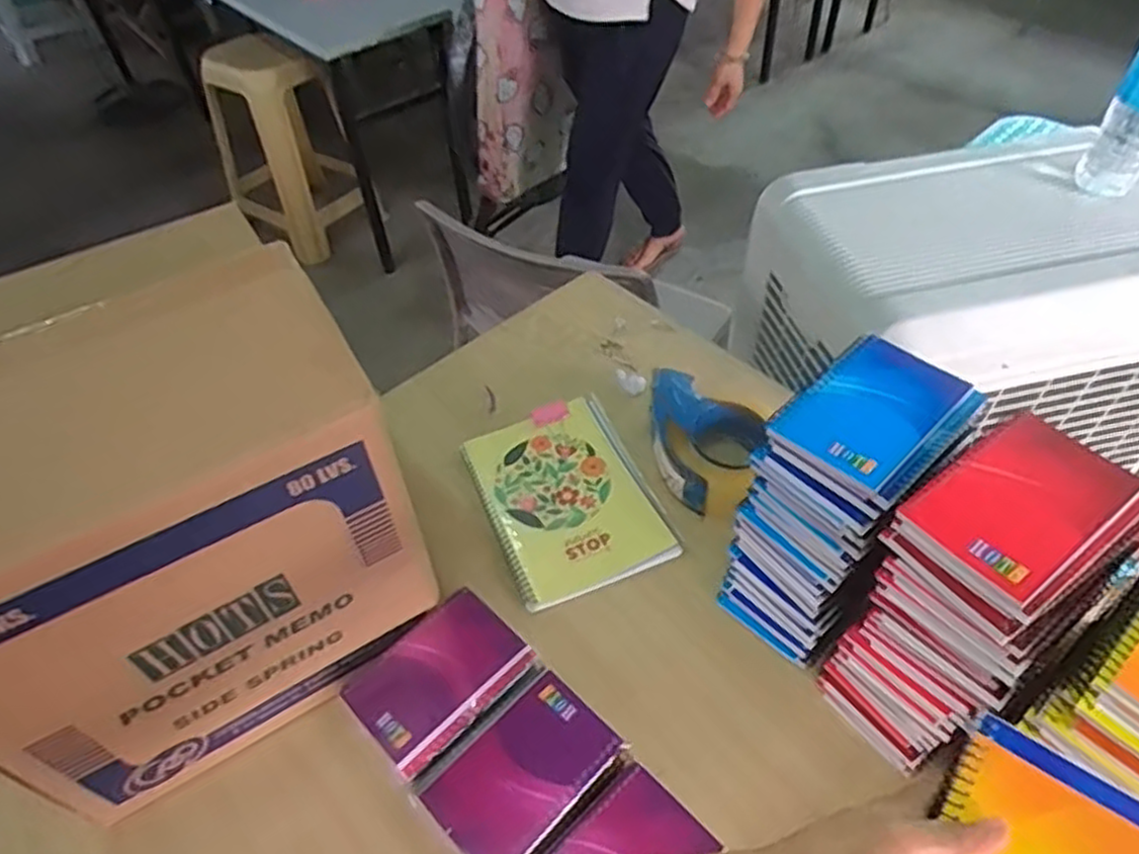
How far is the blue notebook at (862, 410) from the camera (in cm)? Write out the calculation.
Opposite edges: (767, 431), (983, 398)
Real span ~ 15.0 cm
Span in the image = sqrt((983 - 767)**2 + (431 - 398)**2) = 219 px
Focal length ~ 740 px
Distance from the camera = focal length * real span / span in the image = 740 * 15.0 / 219 = 50.7 cm
